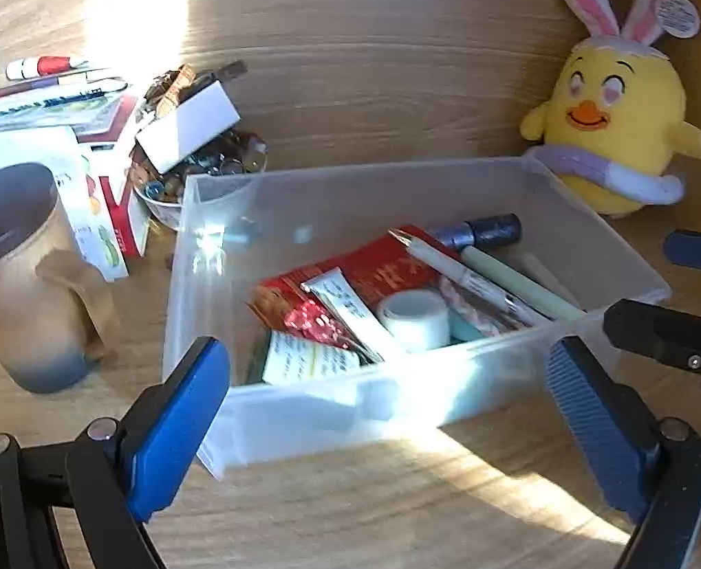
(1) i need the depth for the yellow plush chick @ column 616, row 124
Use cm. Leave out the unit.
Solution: 29.5
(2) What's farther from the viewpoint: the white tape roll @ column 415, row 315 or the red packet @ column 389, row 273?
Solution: red packet
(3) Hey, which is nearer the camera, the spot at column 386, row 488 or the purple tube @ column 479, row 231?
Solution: spot at column 386, row 488
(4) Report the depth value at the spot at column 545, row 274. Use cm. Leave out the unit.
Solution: 29.3
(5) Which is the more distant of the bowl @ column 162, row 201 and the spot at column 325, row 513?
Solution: bowl @ column 162, row 201
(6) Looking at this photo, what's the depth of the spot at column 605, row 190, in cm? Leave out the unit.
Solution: 31.5
